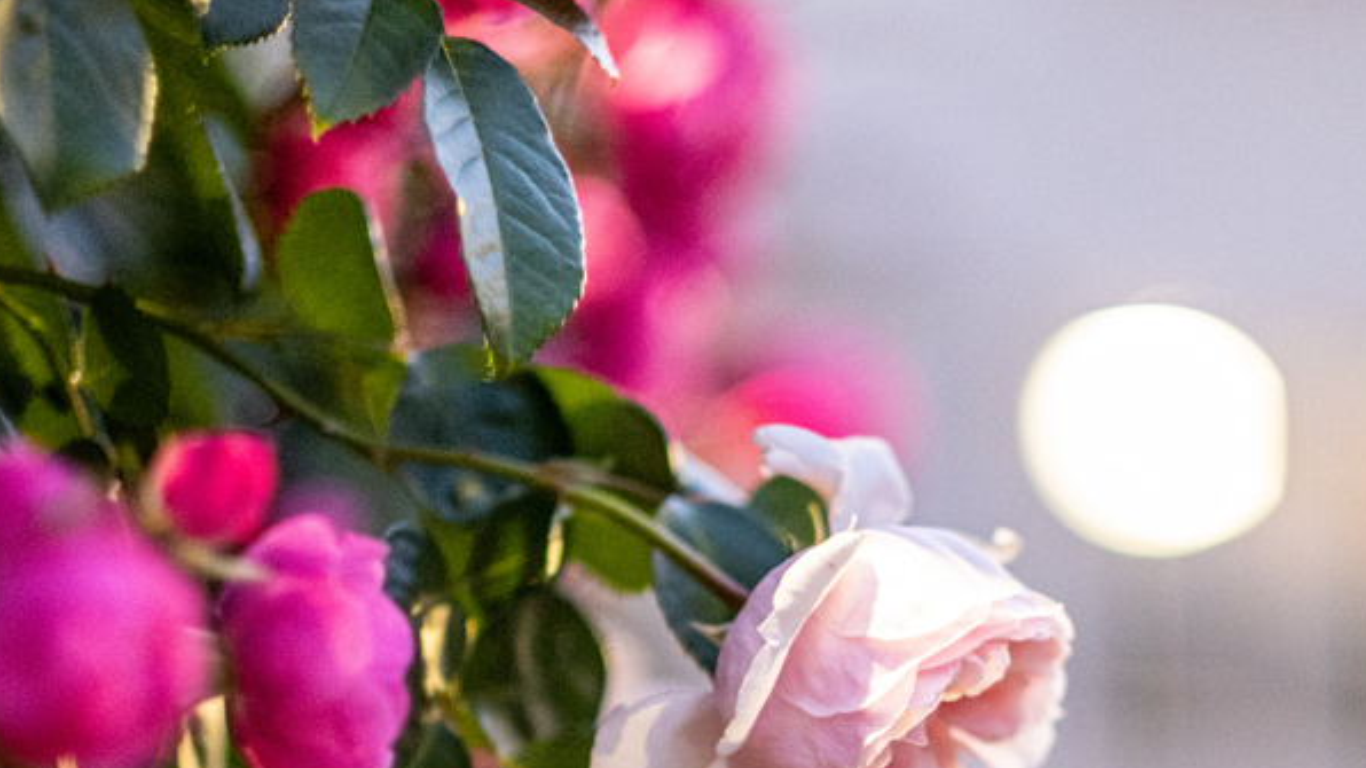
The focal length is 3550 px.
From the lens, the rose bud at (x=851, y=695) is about fifty-four centimetres away.
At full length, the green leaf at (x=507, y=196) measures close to five centimetres.
